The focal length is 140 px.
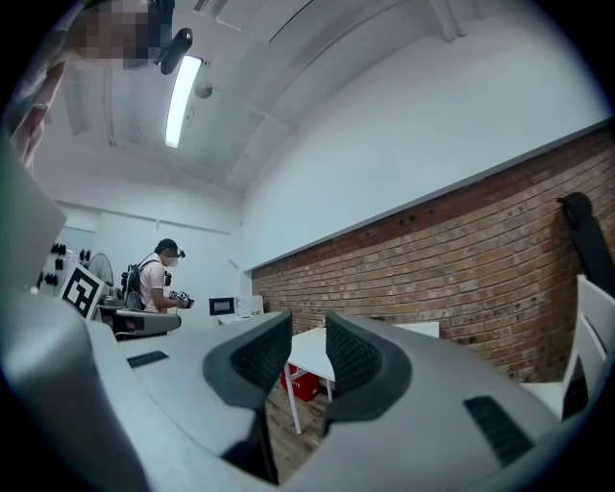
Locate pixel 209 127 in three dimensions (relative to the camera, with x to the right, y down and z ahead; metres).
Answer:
(-1.427, -1.645, 1.472)

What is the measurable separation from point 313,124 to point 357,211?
4.449 ft

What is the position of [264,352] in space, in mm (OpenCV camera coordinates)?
(-27, 65, 72)

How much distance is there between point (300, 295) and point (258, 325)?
4.683 ft

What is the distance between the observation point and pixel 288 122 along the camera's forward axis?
161.7cm

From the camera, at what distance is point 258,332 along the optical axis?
0.234 feet

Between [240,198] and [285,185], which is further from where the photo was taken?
[240,198]

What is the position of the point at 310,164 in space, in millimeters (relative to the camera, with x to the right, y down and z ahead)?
(14, -797, 1365)

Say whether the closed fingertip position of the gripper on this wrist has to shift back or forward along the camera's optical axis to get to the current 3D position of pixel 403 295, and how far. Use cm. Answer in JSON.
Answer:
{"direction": "forward", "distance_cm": 65.5}

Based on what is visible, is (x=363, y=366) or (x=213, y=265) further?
(x=213, y=265)

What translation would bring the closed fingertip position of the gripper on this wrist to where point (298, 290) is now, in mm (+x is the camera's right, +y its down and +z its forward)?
(-108, 443, 1343)

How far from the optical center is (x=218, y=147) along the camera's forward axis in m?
1.822

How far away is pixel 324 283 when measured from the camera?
1.224 meters

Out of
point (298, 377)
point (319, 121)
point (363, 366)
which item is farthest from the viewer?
point (319, 121)

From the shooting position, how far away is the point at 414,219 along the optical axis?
0.774 meters

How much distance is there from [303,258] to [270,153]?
183.8 cm

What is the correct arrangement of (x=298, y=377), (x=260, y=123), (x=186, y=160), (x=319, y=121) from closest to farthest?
(x=298, y=377) < (x=319, y=121) < (x=260, y=123) < (x=186, y=160)

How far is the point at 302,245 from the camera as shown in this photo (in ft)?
4.215

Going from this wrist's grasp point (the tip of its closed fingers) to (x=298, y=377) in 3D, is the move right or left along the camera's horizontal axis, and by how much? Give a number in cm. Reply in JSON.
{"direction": "left", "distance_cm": 6.4}

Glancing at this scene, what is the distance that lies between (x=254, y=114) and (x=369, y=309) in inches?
98.81

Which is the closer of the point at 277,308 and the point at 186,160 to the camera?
the point at 277,308

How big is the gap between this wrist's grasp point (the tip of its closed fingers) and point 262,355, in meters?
0.044

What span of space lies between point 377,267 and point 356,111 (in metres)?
1.354

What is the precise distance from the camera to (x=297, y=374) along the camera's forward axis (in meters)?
0.735

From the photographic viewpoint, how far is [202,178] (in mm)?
2276

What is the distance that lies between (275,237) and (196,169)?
7.157ft

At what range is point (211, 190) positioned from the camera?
7.885ft
